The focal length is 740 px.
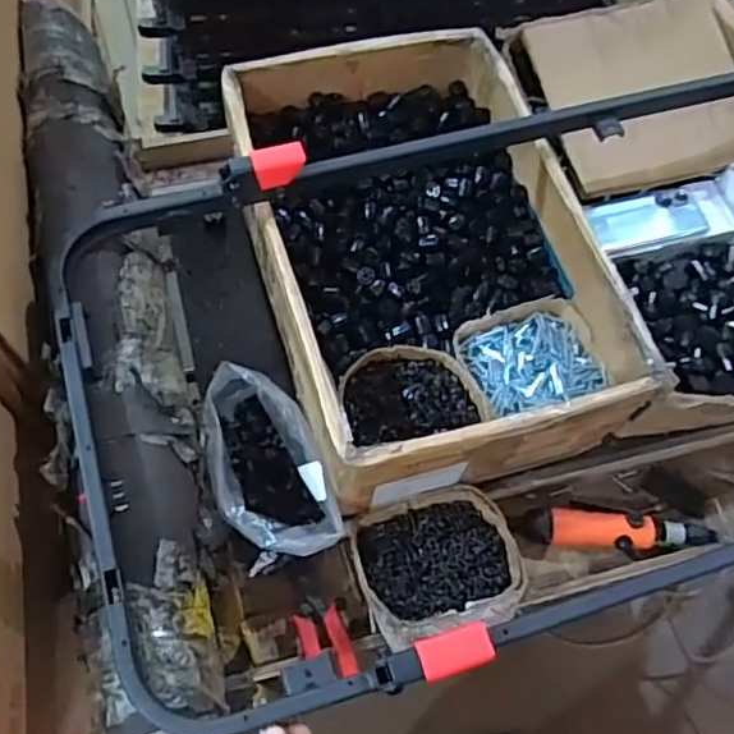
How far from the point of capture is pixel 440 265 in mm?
923

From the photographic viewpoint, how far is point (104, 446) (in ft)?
2.12

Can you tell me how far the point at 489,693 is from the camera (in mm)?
1353

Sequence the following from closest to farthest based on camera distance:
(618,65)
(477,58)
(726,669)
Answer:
(477,58), (618,65), (726,669)

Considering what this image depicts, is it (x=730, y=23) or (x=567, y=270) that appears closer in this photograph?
(x=567, y=270)

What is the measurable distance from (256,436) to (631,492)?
46.4 cm

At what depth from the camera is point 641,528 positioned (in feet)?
2.86

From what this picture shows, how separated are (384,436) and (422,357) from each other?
109 millimetres

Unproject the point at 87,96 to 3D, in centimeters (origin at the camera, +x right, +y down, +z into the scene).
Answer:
(-32.9, -31.8, 84.7)

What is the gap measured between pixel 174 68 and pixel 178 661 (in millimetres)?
1465

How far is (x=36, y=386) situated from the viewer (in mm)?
711

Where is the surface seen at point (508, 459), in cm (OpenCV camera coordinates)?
(15.2, 10.0, 82.5)

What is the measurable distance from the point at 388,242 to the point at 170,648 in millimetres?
525

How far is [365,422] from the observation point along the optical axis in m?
0.82

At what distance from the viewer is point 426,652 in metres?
0.54

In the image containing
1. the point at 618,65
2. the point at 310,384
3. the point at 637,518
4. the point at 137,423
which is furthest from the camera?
the point at 618,65

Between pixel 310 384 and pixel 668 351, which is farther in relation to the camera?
pixel 668 351

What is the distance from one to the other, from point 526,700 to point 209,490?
2.934 ft

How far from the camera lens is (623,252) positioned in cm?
97.6

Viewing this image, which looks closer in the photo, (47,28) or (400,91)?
(47,28)

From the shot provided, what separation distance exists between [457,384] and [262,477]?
243mm

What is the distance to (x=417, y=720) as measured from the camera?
130.6 centimetres

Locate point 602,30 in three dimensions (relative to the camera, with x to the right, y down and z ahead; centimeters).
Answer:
(33.3, -47.9, 106.6)
